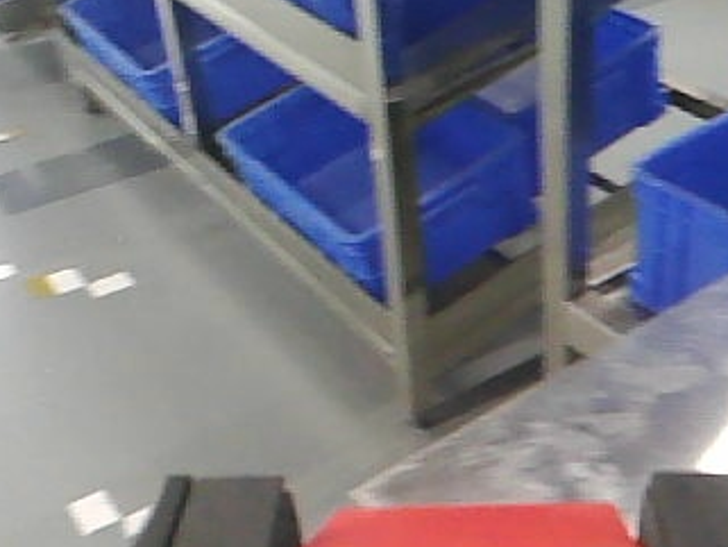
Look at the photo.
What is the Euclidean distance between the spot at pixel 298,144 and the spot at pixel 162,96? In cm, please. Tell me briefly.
About 33 centimetres.
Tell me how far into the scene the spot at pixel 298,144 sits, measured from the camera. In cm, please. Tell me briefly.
About 188 centimetres.
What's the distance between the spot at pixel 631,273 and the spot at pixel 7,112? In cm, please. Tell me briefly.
Close to 181 centimetres.
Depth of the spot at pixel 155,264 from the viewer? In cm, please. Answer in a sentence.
The camera is 202 centimetres from the spot at pixel 155,264.
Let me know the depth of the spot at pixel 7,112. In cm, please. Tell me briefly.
About 259 centimetres.
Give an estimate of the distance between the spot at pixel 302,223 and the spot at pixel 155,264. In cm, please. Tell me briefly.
Around 43 centimetres, point to point.
